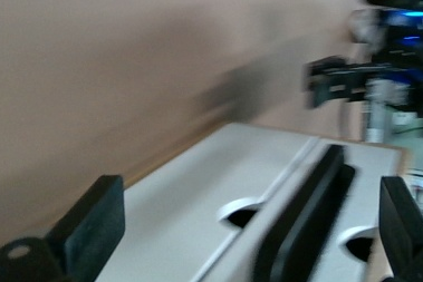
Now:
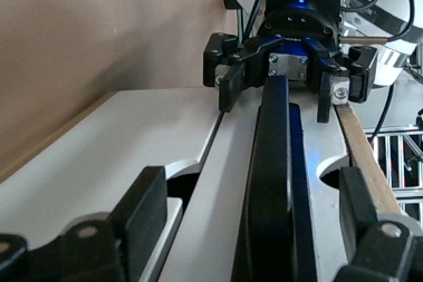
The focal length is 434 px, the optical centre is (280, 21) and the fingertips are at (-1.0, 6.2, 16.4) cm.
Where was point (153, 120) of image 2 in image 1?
[245, 156]
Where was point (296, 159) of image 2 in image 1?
[317, 221]
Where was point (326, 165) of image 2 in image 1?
[353, 232]
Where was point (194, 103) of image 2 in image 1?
[281, 146]
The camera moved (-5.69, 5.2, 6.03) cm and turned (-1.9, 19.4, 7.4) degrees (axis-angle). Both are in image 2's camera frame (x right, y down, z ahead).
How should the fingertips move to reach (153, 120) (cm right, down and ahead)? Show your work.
Same point in image 1: (245, 156)
Lens distortion: small
With the camera's turn undone = (245, 156) rotated by (1.9, -19.4, -7.4) degrees = (107, 164)
Parallax in x = 107 - 153 = -46 px
Pixels from centre = 107 - 280 = -173 px
Depth = (focal length * move right - pixels from centre * move ahead) / parallax = (434 * (-5.69) - (-173) * 6.03) / (-46) = (-2469.46 - (-1043.19)) / (-46) = -1426.27 / (-46) = 31.0 cm
Right of the camera = (x - centre x) * depth / focal length = (153 - 280) * 31.0 / 434 = -9.1 cm
Down from the camera = (y - centre y) * depth / focal length = (120 - 21) * 31.0 / 434 = 7.1 cm
From the fingertips = (right, down, depth) - fingertips = (-9.1, 7.1, 31.0) - (-1.0, 6.2, 16.4) = (-8.1, 0.9, 14.6) cm
Is that point where the fingertips would close? no
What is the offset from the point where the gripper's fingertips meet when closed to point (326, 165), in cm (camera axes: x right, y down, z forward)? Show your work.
Same point in image 1: (353, 232)
Lens distortion: small
With the camera's turn undone = (353, 232) rotated by (1.9, -19.4, -7.4) degrees = (230, 211)
Parallax in x = 230 - 326 = -96 px
Pixels from centre = 230 - 280 = -50 px
Depth = (focal length * move right - pixels from centre * move ahead) / parallax = (434 * (-5.69) - (-50) * 6.03) / (-96) = (-2469.46 - (-301.5)) / (-96) = -2167.96 / (-96) = 22.6 cm
Right of the camera = (x - centre x) * depth / focal length = (326 - 280) * 22.6 / 434 = 2.4 cm
Down from the camera = (y - centre y) * depth / focal length = (165 - 21) * 22.6 / 434 = 7.5 cm
From the fingertips = (right, down, depth) - fingertips = (2.4, 7.5, 22.6) - (-1.0, 6.2, 16.4) = (3.4, 1.3, 6.2) cm
Is that point where the fingertips would close? no
